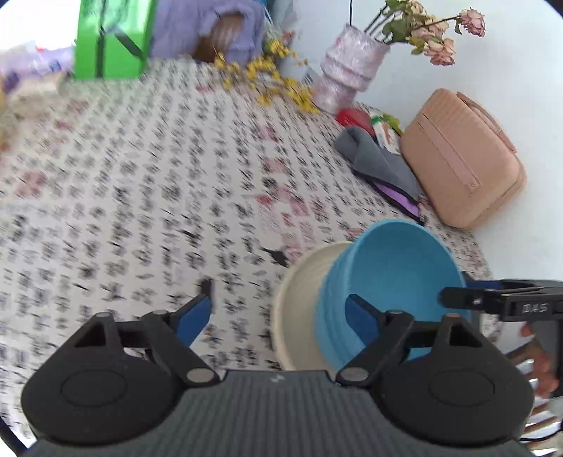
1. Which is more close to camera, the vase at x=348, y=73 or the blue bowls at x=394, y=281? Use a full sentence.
Depth-wise, of the vase at x=348, y=73 and the blue bowls at x=394, y=281, the nearer is the blue bowls.
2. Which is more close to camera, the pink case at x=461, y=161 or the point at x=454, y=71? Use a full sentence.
Depth-wise, of the pink case at x=461, y=161 and the point at x=454, y=71, the nearer is the pink case at x=461, y=161.
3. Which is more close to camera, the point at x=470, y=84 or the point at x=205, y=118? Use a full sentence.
Depth-wise, of the point at x=470, y=84 and the point at x=205, y=118, the nearer is the point at x=205, y=118.
